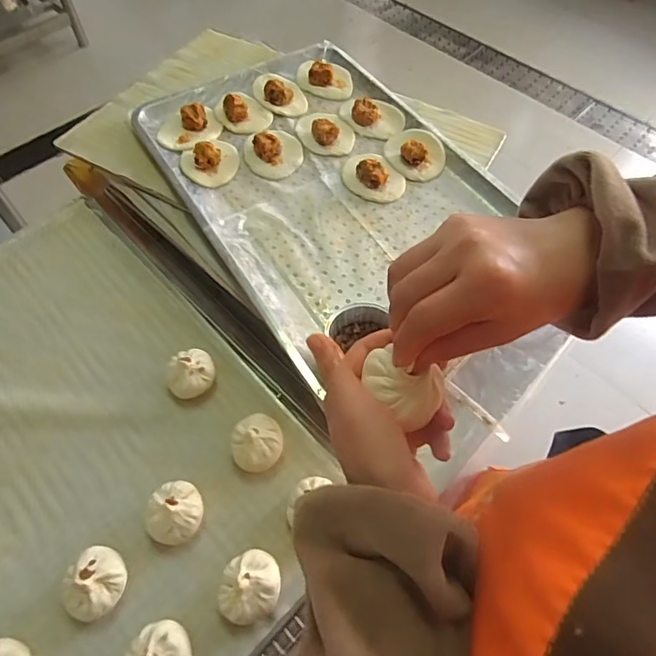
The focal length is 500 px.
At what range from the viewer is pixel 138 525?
1.720ft

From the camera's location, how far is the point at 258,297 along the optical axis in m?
0.592

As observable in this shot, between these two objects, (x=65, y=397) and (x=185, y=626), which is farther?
(x=65, y=397)

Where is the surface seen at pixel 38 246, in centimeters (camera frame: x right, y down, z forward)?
(-39.5, -11.4, 66.6)

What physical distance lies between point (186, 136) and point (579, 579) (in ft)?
2.303

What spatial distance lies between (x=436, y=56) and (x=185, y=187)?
6.373 feet

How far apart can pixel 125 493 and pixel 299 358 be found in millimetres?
228

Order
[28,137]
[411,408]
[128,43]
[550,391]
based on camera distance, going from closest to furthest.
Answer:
[411,408] → [550,391] → [28,137] → [128,43]

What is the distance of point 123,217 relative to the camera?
0.778m

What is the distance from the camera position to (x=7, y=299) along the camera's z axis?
2.085ft

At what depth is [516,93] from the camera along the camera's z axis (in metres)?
2.082

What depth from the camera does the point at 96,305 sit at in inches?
25.15

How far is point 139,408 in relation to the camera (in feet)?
1.897

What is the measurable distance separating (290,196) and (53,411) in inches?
15.56

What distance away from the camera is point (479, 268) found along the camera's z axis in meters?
0.247

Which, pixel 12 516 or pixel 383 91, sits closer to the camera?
pixel 12 516

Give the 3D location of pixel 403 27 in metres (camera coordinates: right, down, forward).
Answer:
(0.365, -1.447, 2.255)

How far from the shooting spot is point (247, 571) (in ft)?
1.571

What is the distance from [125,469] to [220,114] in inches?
20.46

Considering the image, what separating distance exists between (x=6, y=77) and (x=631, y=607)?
87.38 inches

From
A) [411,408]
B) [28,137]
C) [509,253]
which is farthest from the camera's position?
[28,137]

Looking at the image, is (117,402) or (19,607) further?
(117,402)

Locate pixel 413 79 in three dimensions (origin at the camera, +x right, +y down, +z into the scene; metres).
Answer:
(0.390, -1.131, 2.154)
